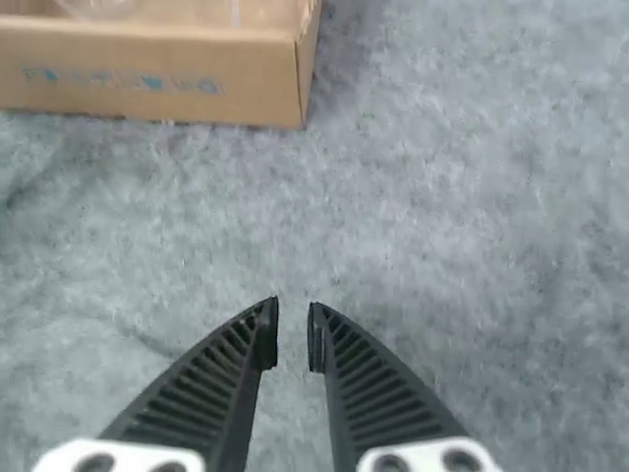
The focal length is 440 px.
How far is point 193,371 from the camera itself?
3.92 inches

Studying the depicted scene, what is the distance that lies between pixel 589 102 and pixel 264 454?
0.211 meters

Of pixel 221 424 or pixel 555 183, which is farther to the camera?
pixel 555 183

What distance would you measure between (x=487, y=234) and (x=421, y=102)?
0.243 feet

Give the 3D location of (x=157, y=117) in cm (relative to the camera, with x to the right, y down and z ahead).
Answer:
(-7.9, -5.7, 21.3)

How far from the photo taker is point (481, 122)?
0.210 meters

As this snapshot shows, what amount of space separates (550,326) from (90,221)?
0.637 feet

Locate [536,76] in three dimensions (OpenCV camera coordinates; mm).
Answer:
(105, -80, 220)

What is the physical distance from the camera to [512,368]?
0.164m

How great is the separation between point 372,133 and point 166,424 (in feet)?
0.524

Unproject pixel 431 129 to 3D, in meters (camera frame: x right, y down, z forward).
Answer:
(0.051, -0.051, 0.209)

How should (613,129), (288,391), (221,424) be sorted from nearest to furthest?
1. (221,424)
2. (288,391)
3. (613,129)

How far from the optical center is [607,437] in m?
0.153

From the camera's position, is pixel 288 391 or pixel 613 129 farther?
pixel 613 129

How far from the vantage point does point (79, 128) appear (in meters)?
0.215

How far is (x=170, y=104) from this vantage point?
20.3 centimetres

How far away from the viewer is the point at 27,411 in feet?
0.535

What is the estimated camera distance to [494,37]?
0.232m

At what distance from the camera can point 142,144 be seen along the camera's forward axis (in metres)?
0.211

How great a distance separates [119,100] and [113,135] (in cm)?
1.7

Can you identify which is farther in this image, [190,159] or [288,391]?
[190,159]

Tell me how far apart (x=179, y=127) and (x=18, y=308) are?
0.104m

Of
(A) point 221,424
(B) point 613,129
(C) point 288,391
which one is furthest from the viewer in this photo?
(B) point 613,129
